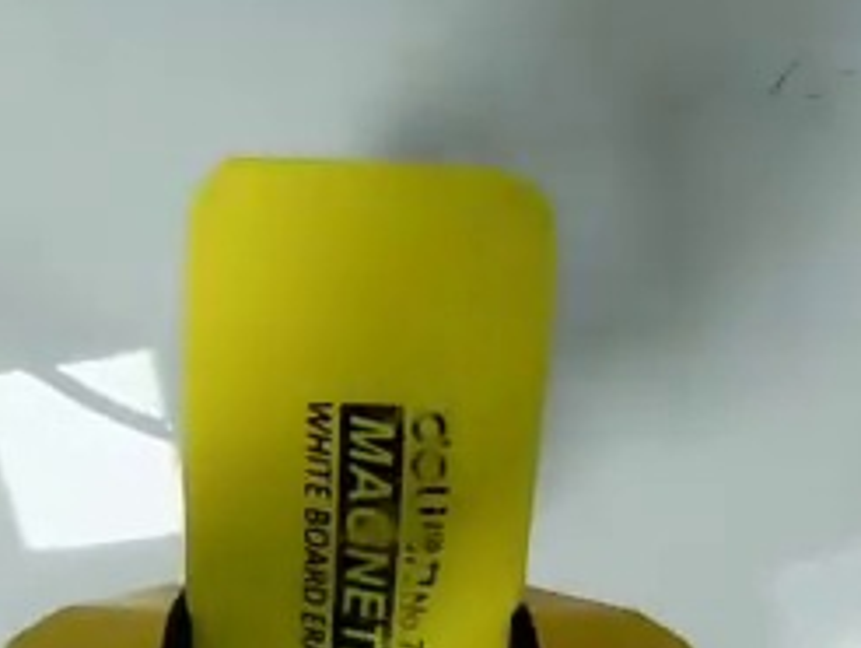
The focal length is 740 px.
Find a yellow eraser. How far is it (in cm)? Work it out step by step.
Pixel: (369, 299)
Endpoints: (185, 497), (528, 511)
Size in the image = sqrt((528 - 185)**2 + (511 - 497)**2) = 343 px
Actual size ~ 4.7 cm
Distance from the camera = focal length * actual size / size in the image = 740 * 4.7 / 343 = 10.1 cm
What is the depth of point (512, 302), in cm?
9.8
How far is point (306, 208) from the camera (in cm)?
9.5
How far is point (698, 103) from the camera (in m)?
0.20
